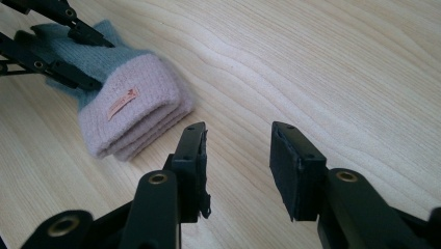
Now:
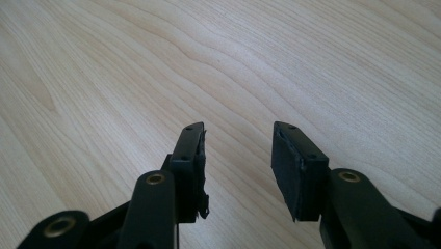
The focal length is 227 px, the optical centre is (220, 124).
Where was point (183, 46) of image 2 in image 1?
[201, 54]
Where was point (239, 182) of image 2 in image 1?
[251, 165]
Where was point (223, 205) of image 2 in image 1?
[237, 185]
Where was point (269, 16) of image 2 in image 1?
[274, 31]
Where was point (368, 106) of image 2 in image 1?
[356, 103]
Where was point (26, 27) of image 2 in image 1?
hidden
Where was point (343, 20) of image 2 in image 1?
[334, 35]
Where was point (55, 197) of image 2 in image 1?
[86, 181]
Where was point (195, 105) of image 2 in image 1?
[211, 102]
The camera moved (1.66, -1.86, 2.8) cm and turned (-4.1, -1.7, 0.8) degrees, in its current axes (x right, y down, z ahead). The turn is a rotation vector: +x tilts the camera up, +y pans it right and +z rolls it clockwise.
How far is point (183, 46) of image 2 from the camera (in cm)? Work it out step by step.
Same point in image 1: (201, 54)
Lens distortion: small
Corrected for the turn = (201, 54) rotated by (4.1, 1.7, -0.8) degrees = (206, 36)
Parallax in x = 206 - 183 = 23 px
Pixels from centre = 206 - 220 = -14 px
Depth = (focal length · move right - pixels from centre · move ahead) / parallax = (227 · 1.66 - (-14) · 2.8) / 23 = (376.82 - (-39.2)) / 23 = 416.02 / 23 = 18.1 cm
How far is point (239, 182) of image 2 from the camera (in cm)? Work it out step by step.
Same point in image 1: (251, 165)
Lens distortion: small
Corrected for the turn = (251, 165) rotated by (4.1, 1.7, -0.8) degrees = (258, 148)
Parallax in y = 148 - 182 = -34 px
Pixels from centre = 148 - 124 = 24 px
Depth = (focal length · move down - pixels from centre · move ahead) / parallax = (227 · (-1.86) - 24 · 2.8) / (-34) = (-422.22 - 67.2) / (-34) = -489.42 / (-34) = 14.4 cm
